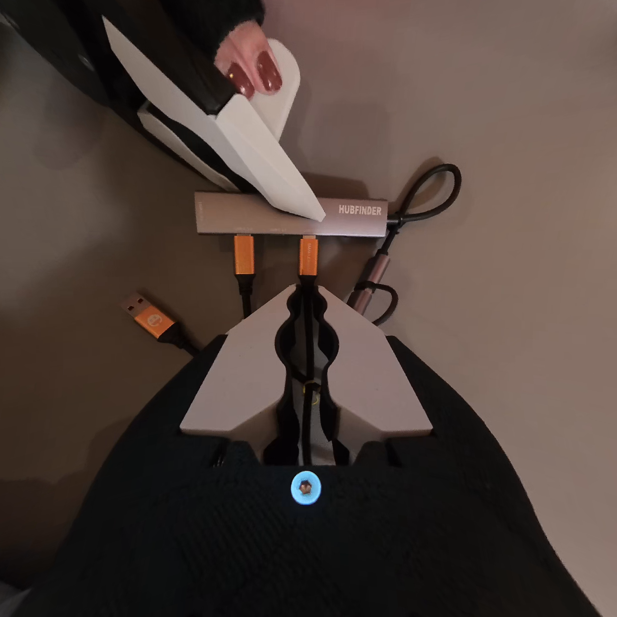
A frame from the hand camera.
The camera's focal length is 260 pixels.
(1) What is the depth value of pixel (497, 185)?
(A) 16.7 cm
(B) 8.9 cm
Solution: (A) 16.7 cm
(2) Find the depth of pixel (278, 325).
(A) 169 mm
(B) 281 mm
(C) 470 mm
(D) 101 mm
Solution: (D) 101 mm
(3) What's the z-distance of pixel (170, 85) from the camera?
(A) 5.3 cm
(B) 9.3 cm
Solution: (B) 9.3 cm
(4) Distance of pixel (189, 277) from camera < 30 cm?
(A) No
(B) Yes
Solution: (B) Yes
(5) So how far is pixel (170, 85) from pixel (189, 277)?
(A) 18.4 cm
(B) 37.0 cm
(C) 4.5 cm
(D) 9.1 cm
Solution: (D) 9.1 cm
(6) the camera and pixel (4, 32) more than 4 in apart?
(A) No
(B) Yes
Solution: (B) Yes
